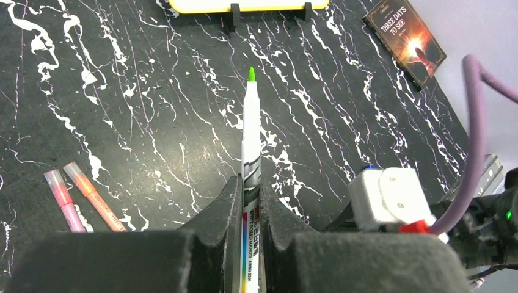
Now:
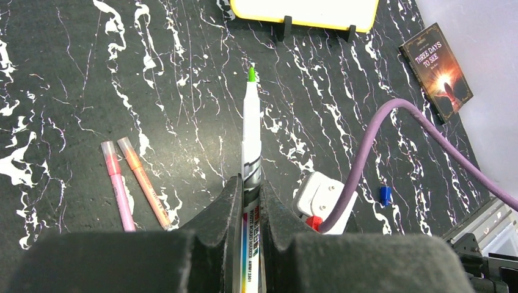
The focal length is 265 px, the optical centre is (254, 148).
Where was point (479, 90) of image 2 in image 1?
[452, 49]
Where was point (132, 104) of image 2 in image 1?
[75, 125]
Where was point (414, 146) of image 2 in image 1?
[393, 118]
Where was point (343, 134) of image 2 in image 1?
[316, 118]
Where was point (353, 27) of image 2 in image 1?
[309, 4]
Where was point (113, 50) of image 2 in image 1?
[45, 70]
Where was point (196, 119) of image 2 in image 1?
[152, 129]
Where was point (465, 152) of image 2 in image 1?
[447, 115]
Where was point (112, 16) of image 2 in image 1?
[37, 33]
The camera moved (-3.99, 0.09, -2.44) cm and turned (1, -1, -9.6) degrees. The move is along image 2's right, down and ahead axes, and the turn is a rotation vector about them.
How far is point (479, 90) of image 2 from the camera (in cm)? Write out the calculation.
In image 1: (452, 49)
Lens distortion: small
Corrected for the turn = (452, 49) rotated by (-1, 1, 9.6) degrees = (472, 88)
Parallax in x = 472 - 479 = -7 px, too small to triangulate
Depth by eye ≈ 63.8 cm
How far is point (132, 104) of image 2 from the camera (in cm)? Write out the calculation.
In image 1: (75, 125)
Lens distortion: small
Corrected for the turn = (75, 125) rotated by (-1, 1, 9.6) degrees = (88, 101)
Parallax in x = 88 - 132 = -44 px
Pixels from centre = 88 - 254 = -166 px
Depth = (focal length * move right - pixels from centre * move ahead) / parallax = (265 * (-3.99) - (-166) * (-2.44)) / (-44) = (-1057.35 - 405.04) / (-44) = -1462.39 / (-44) = 33.2 cm
